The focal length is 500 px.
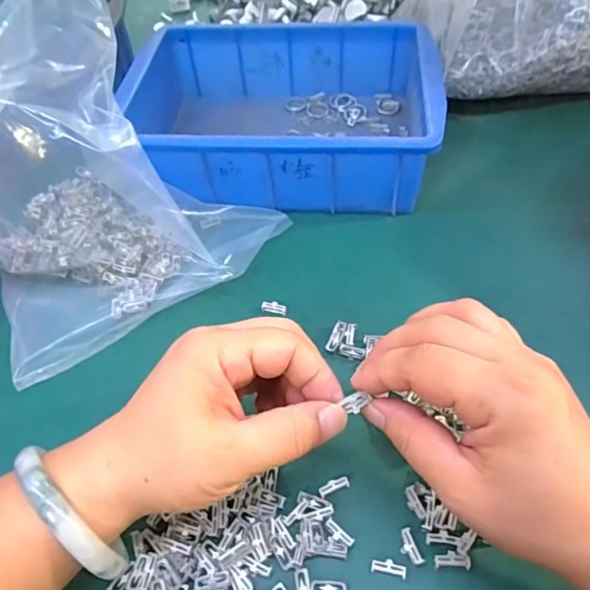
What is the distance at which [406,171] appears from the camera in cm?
35.5

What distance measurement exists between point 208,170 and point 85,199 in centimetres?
9.4

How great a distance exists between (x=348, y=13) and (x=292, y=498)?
1.618ft

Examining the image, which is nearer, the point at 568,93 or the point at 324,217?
the point at 324,217

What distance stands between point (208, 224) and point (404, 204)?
0.15 metres

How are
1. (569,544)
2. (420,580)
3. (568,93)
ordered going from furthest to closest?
1. (568,93)
2. (420,580)
3. (569,544)

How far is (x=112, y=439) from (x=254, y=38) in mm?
383

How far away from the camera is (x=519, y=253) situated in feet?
1.18

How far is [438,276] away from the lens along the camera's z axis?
1.160 feet

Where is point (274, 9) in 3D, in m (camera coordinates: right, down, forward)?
(-0.022, -0.309, 0.541)

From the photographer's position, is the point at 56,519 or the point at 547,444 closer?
the point at 547,444

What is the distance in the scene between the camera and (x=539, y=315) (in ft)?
1.08

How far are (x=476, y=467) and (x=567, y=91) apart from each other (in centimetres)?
40.5

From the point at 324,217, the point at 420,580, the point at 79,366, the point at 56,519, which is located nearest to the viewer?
the point at 56,519

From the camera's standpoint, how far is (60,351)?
1.055 ft

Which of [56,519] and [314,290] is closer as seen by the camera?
[56,519]

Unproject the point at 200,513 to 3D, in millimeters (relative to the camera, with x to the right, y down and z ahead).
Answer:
(-48, 112, 256)

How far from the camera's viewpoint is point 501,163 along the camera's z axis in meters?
0.43

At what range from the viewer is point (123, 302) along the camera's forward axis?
0.35 metres

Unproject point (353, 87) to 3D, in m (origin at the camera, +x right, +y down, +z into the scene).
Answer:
(0.056, -0.198, 0.476)

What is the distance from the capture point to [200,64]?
1.559ft

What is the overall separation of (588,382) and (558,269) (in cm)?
8.5

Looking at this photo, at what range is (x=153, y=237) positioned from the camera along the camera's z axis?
0.38 meters
